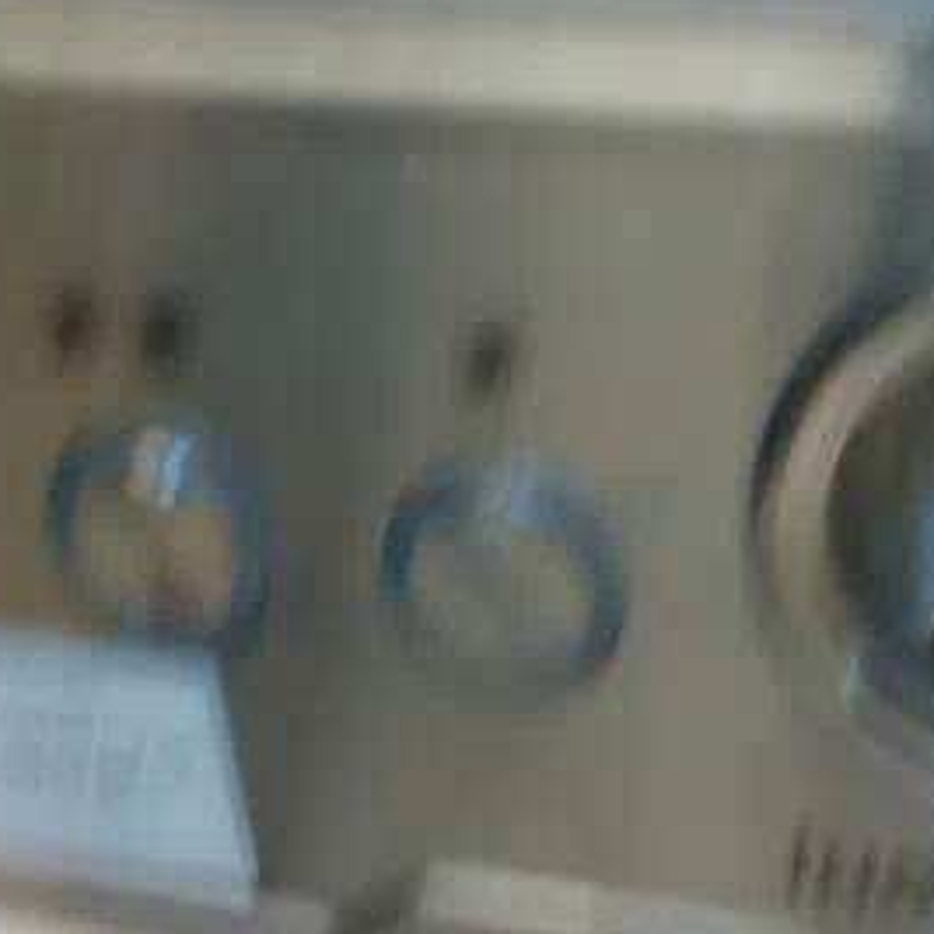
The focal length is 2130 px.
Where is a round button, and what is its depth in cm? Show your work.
Pixel: (505, 575)
Opposite edges: (383, 577), (624, 577)
Apparent size = 624 - 383 = 241 px
Real size ≈ 2.0 cm
Distance from the camera = focal length · real size / apparent size = 2130 · 2.0 / 241 = 17.7 cm
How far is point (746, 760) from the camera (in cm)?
17.4
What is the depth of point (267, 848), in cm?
19.7
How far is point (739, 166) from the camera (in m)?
0.147
